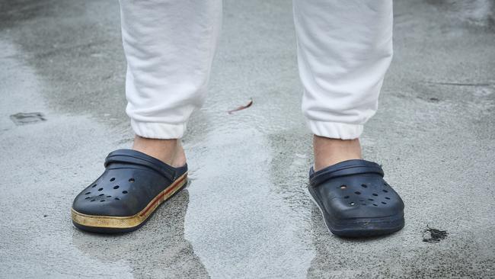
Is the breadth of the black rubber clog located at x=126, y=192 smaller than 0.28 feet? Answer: No
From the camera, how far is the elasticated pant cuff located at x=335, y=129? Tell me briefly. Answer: 5.4 feet from the camera.
